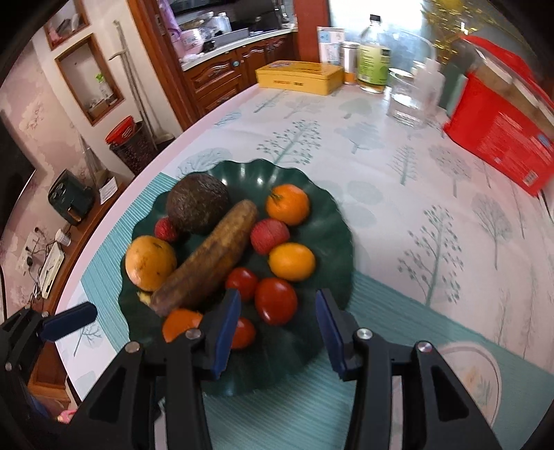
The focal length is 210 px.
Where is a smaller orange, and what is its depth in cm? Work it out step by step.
Location: (287, 204)
Edge pixels: (269, 195), (309, 213)
Size in pixels = sqrt((309 - 269)^2 + (213 - 195)^2) = 44 px
True size: about 4.0 cm
Distance = focal length * true size / size in pixels = 210 * 4.0 / 44 = 19.1 cm
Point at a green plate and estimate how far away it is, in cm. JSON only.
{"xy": [279, 352], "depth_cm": 14.7}
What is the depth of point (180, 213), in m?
0.176
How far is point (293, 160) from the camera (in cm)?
26.4
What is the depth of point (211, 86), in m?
1.010
